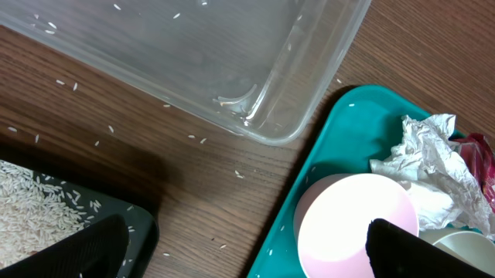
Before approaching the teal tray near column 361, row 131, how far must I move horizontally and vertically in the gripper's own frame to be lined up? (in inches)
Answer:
4.7 inches right; 1.4 inches down
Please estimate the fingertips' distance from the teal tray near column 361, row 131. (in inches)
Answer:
8.4 inches
